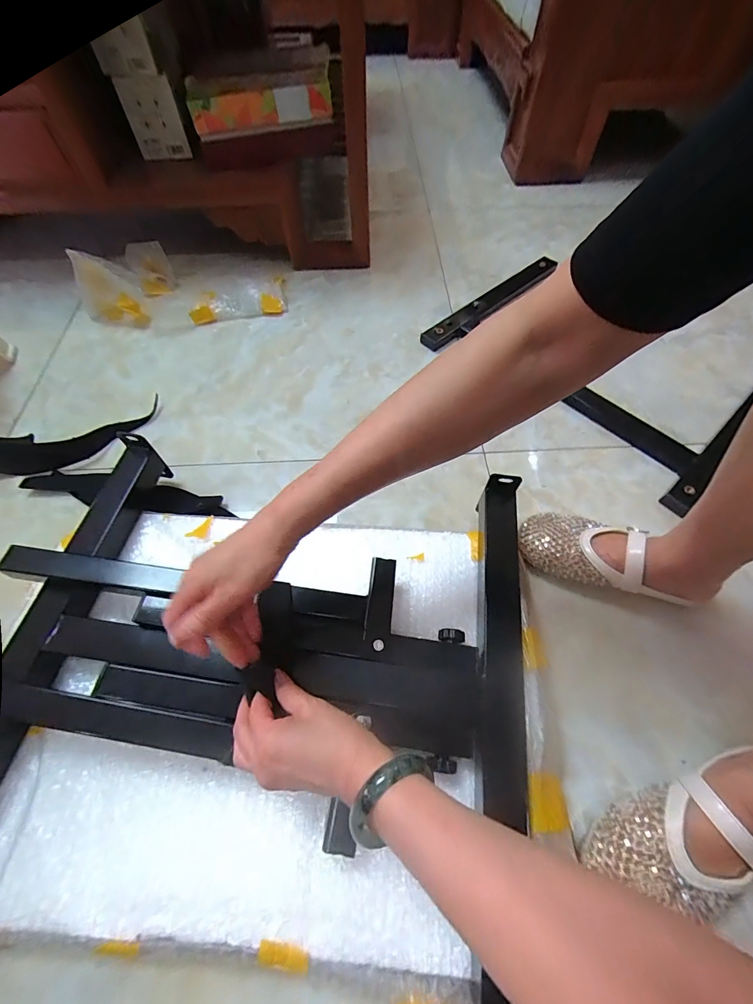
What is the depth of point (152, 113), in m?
0.730
